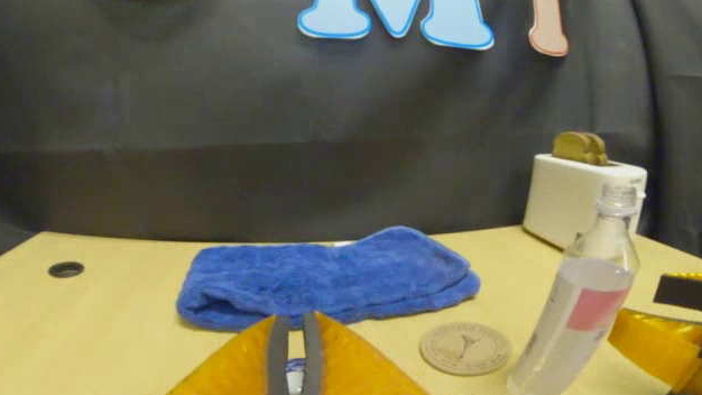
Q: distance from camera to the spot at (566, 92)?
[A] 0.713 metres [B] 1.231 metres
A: A
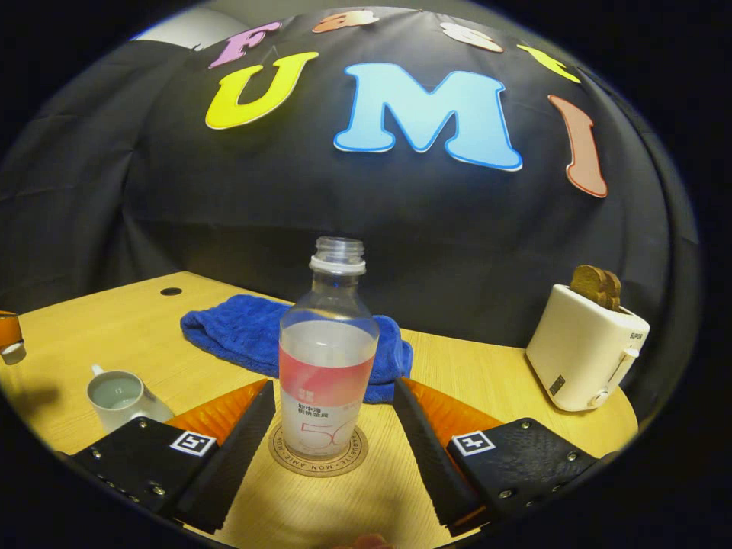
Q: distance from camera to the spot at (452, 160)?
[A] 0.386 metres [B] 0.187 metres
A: A
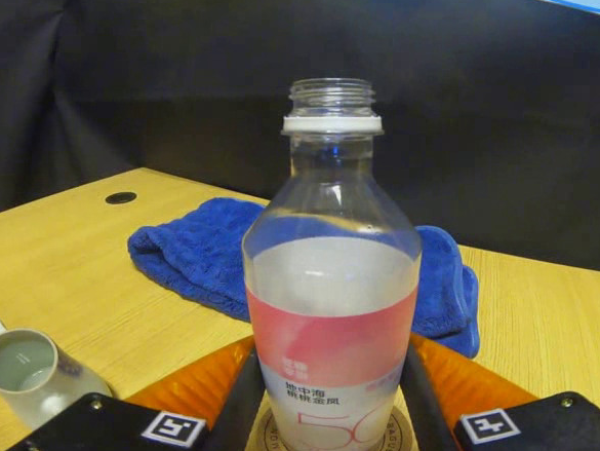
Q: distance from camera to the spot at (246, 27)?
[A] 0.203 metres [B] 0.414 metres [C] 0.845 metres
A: B
